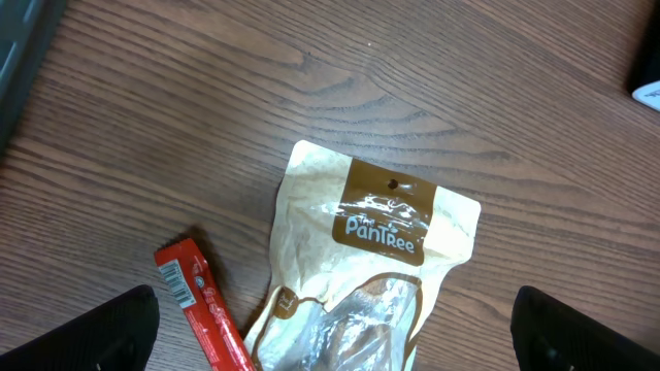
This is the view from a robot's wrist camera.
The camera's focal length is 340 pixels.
Input: Guess how far the spot at pixel (x=281, y=51) is from the lens. [mm]
Output: 233
Input: i need the depth for the spot at pixel (x=229, y=314)
[mm]
Output: 228
Input: What depth does the camera see the spot at pixel (x=495, y=326) at? [mm]
Output: 293
